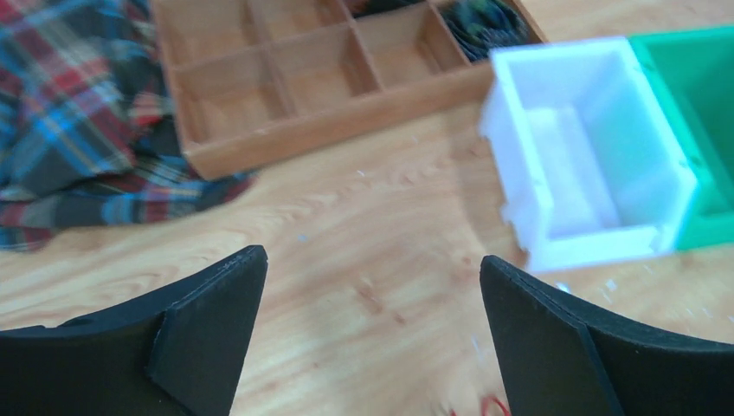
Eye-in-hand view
How far away from the fingertips is the white bin @ (x=597, y=178), in centimeters? Leave out the unit.

30.1

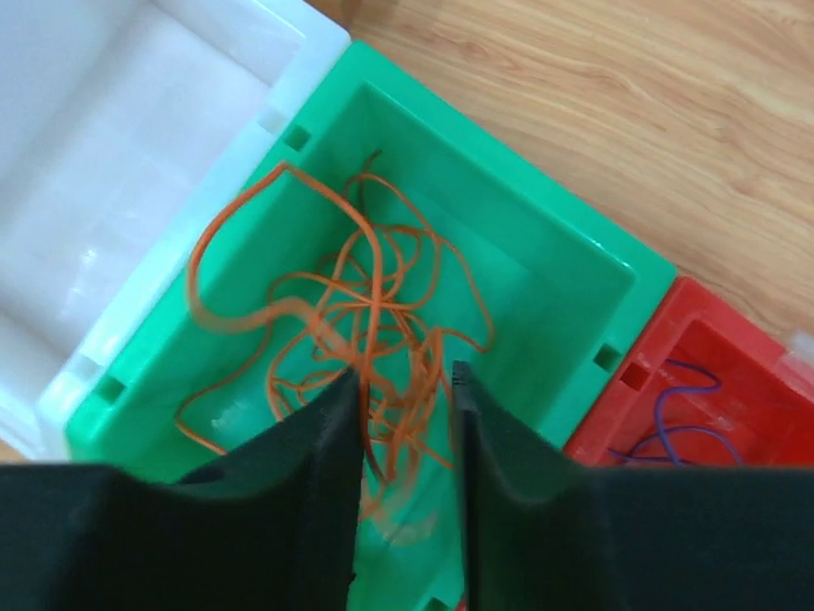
How far away from the fingertips is the white bin @ (x=96, y=111), in centimeters? Leave out the unit.

19.0

